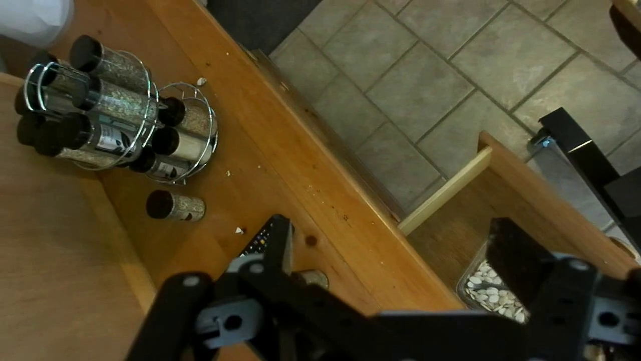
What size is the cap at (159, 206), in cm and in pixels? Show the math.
Physical size: about 4.3 cm
Edges: (159, 190), (159, 218)
Size in pixels = 218 - 190 = 28 px
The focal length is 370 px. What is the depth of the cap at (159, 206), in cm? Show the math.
Depth = focal length * physical size / size in pixels = 370 * 4.3 / 28 = 56.8 cm
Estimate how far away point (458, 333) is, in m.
0.089
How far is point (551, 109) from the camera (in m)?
1.244
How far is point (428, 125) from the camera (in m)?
1.378
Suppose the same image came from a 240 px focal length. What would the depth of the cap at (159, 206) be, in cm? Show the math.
Depth = focal length * physical size / size in pixels = 240 * 4.3 / 28 = 36.9 cm
